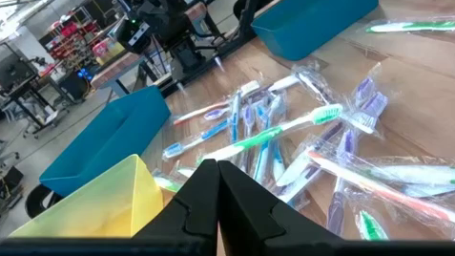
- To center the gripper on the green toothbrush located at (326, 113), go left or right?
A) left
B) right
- B
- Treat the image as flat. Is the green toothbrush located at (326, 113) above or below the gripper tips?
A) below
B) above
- B
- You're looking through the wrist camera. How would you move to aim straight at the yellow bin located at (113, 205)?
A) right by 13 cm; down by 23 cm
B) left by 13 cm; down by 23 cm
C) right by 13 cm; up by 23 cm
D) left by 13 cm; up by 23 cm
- B
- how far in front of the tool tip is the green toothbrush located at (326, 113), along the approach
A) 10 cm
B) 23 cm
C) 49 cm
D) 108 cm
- B
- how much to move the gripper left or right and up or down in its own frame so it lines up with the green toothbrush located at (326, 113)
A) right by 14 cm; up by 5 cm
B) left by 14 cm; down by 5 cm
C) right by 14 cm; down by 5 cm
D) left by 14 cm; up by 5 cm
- C
